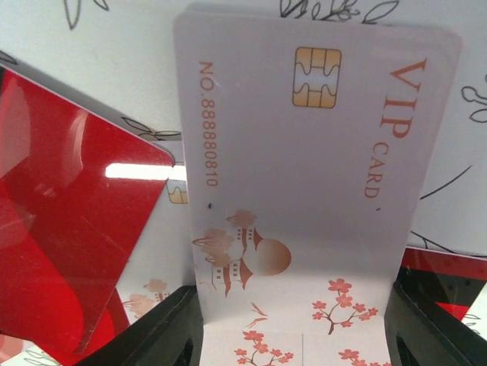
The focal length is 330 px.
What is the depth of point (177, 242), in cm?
8.6
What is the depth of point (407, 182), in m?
0.076
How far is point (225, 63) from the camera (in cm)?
6.3
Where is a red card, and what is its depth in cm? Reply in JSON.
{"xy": [73, 181], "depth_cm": 7.8}
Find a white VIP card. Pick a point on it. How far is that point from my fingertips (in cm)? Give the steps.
Where the fingertips would meet: pixel (297, 302), depth ~ 9.5 cm
White VIP card: pixel (313, 97), depth ~ 6.6 cm
Forward = object depth - fingertip depth = 6.6 - 9.5 = -2.9 cm
Right of the fingertips ~ 0.2 cm
Down from the fingertips ~ -5.2 cm
Distance = sqrt(forward**2 + right**2 + down**2) = sqrt((-2.9)**2 + 0.2**2 + (-5.2)**2) = 6.0 cm
